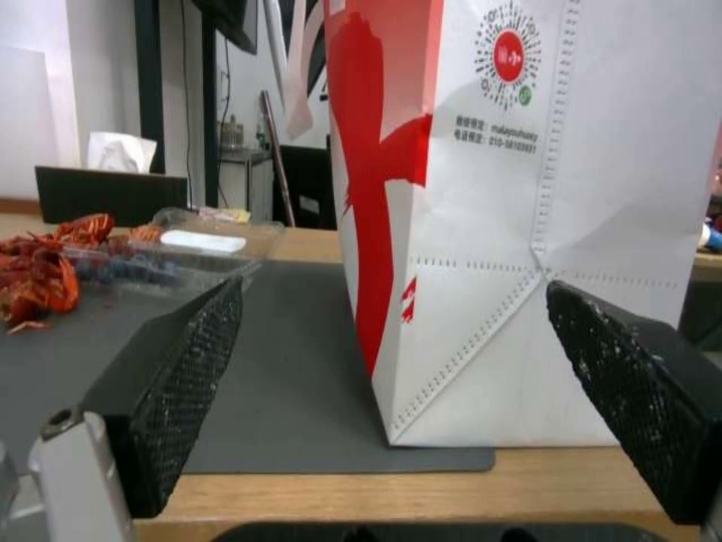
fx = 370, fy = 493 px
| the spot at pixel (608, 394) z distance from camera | 4 in |
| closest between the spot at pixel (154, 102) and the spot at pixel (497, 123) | the spot at pixel (497, 123) |
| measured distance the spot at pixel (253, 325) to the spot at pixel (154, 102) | 28 in |
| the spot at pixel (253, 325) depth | 15 in |
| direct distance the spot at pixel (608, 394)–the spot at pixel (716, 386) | 1 in |
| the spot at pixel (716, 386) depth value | 3 in |
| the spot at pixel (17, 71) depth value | 26 in |
